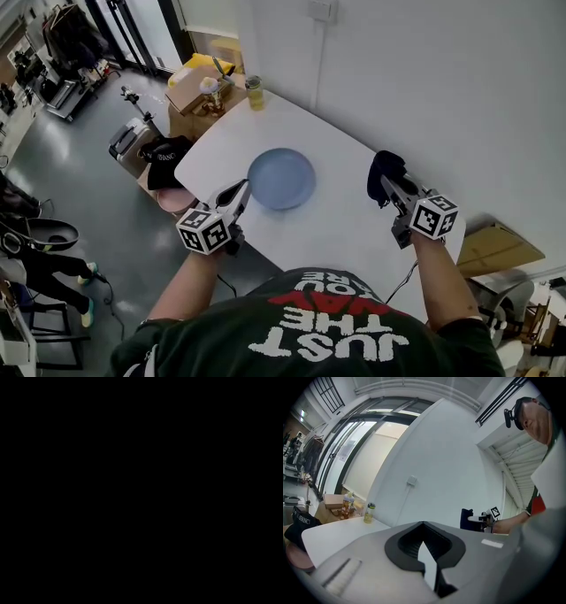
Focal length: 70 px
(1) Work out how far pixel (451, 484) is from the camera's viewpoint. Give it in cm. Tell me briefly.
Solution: Somewhere near 75.1 centimetres.
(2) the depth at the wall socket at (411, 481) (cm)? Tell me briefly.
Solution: I'd say 65.7 centimetres.
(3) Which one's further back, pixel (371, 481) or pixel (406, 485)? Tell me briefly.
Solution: That would be pixel (371, 481).
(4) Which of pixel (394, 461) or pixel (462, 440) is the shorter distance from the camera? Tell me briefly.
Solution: Pixel (394, 461) is closer.
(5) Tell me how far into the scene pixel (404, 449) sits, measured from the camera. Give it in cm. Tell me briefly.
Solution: Pixel (404, 449) sits about 71.1 centimetres away.
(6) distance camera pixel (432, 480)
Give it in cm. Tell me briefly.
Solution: I'd say 71.9 centimetres.
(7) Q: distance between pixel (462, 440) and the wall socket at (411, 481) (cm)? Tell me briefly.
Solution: Straight line: 112.2 centimetres.
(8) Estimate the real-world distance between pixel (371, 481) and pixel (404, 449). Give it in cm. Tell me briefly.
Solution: Approximately 75.0 centimetres.
